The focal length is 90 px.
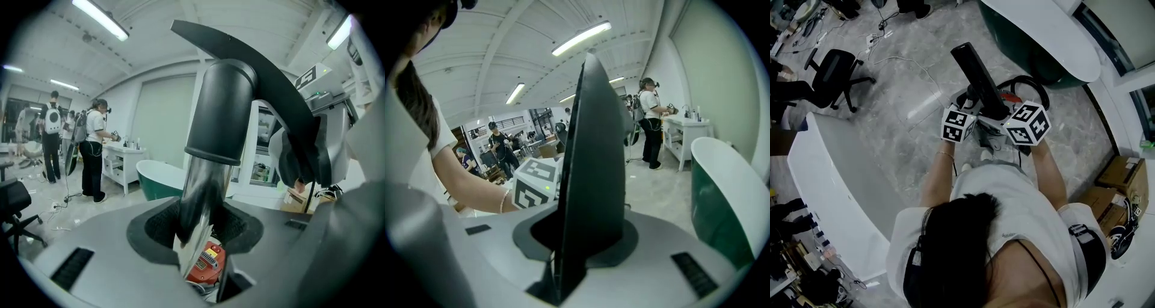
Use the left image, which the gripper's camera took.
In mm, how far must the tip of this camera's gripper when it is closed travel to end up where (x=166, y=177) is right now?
1328

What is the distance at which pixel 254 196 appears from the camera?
1.24 m

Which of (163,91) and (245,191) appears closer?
(245,191)

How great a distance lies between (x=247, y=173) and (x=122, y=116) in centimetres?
307.3

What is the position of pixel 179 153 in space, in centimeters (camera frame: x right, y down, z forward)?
(-27.0, 2.2, 172.2)

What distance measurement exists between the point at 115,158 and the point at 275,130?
9.732 feet

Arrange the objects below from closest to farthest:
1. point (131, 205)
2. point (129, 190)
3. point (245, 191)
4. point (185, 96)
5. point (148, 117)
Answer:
point (131, 205) < point (245, 191) < point (129, 190) < point (185, 96) < point (148, 117)

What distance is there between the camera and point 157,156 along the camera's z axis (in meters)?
1.83

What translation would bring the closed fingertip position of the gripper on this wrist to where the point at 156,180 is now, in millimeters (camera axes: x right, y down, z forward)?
(-367, 221, 716)

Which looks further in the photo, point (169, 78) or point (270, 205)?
point (169, 78)

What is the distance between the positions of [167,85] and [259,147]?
236.1cm

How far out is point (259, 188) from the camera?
1.31 meters

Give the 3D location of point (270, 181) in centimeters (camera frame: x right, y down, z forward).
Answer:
(147.6, 55.7, 140.6)

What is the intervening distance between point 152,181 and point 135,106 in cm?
218.4

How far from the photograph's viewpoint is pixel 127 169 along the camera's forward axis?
4.346 feet

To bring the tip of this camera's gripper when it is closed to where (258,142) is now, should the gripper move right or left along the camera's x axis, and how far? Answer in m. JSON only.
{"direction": "right", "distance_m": 1.161}

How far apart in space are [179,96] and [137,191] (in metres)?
2.09

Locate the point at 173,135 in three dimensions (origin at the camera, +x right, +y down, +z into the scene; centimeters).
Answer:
(-39.7, -33.4, 175.1)

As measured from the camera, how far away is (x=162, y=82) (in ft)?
6.00

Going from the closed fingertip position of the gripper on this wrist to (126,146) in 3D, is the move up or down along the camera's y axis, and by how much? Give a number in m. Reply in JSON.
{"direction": "up", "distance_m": 0.187}

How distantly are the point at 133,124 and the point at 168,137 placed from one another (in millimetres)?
1122

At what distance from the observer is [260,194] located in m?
1.22

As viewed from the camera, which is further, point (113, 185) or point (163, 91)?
point (163, 91)

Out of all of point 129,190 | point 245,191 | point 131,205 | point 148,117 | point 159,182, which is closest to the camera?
point 159,182

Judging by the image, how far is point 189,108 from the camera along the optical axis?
1.67 meters

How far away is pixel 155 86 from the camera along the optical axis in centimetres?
188.0

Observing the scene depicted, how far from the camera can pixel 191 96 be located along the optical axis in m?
1.67
